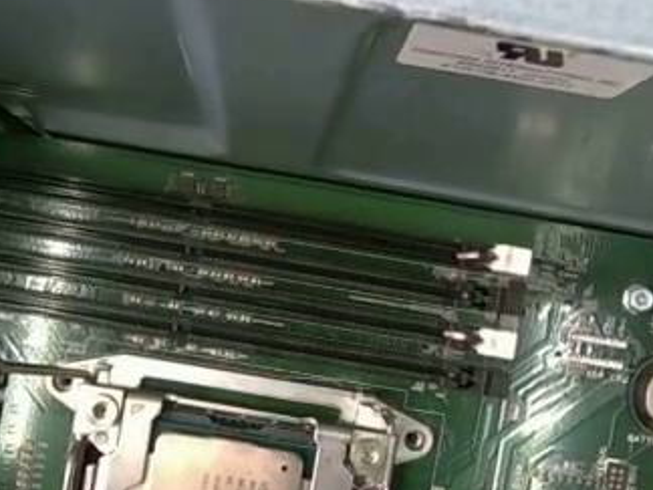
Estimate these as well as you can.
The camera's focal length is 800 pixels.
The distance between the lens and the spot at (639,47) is 0.065 m.
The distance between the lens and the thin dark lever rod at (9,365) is 0.196 m.
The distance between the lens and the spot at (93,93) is 0.174 m.
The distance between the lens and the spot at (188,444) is 0.197 m.
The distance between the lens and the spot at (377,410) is 0.207 m.
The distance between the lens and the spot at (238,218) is 0.208 m.
